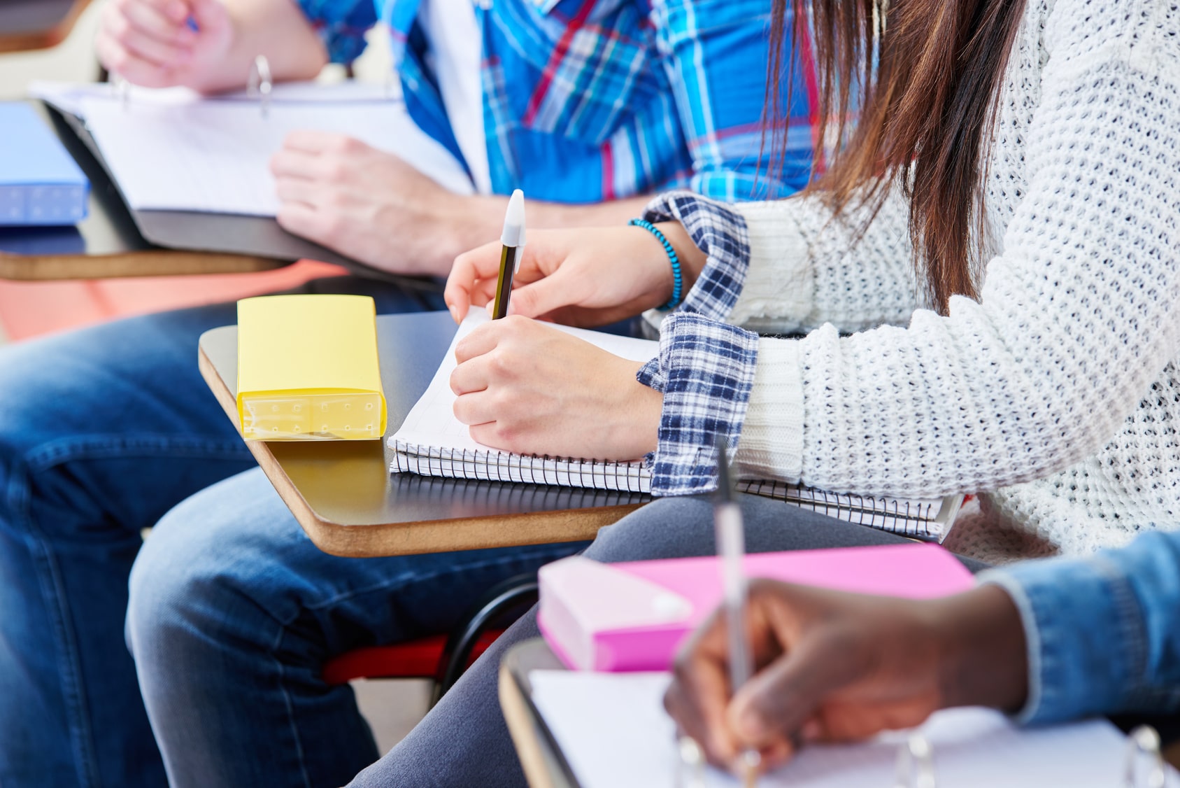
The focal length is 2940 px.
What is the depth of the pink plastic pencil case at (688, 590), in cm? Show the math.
Opposite edges: (539, 604), (973, 585)
Real span ≈ 17.3 cm
Span in pixels = √((973 - 539)² + (604 - 585)²) = 434 px
Distance from the camera = focal length · real span / span in pixels = 2940 · 17.3 / 434 = 117.2 cm
